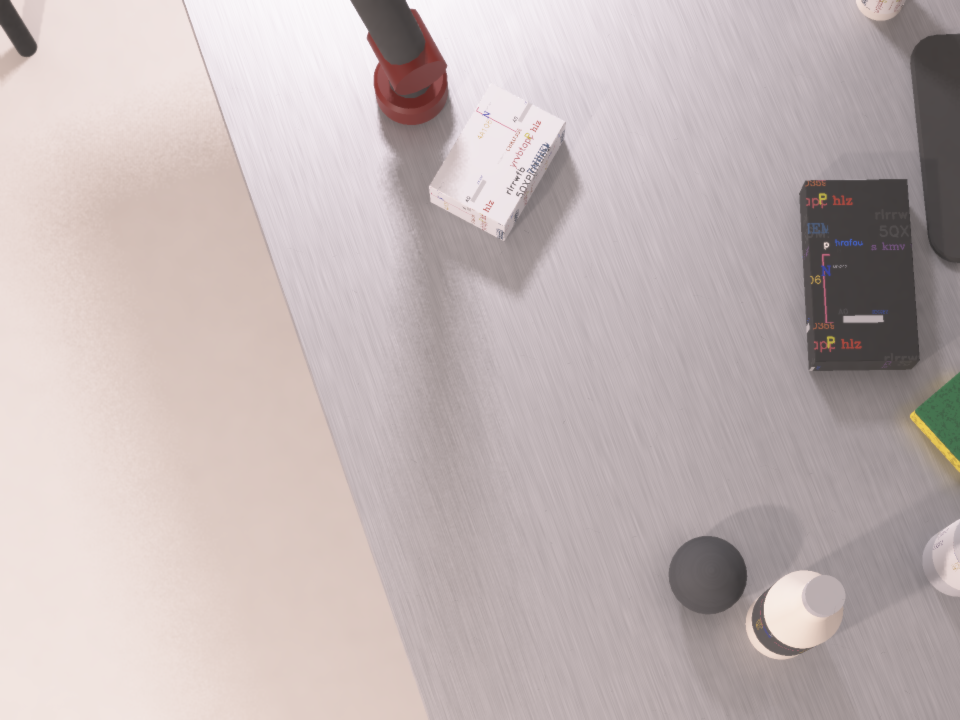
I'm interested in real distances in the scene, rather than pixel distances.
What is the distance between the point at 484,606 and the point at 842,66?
23.73 inches

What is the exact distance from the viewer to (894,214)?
1.66 m

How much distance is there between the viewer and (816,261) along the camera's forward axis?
164.5cm

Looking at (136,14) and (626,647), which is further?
(136,14)

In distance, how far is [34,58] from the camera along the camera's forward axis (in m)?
2.53

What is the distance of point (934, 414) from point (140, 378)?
1.16 m

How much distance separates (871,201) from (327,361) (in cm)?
50.8

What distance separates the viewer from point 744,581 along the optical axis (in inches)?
61.78

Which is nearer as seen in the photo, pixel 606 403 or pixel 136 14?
pixel 606 403

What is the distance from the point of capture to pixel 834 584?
1.38 metres

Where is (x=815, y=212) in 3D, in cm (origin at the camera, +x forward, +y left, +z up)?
(165.6, -30.0, 13.2)

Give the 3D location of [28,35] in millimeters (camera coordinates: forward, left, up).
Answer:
(2485, 606, 435)

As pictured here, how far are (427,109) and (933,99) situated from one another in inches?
18.37

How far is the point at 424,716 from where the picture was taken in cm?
231.4

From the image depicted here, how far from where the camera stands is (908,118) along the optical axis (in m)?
1.72

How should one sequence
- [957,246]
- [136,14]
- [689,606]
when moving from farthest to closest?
[136,14] → [957,246] → [689,606]

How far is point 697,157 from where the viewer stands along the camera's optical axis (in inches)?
67.26
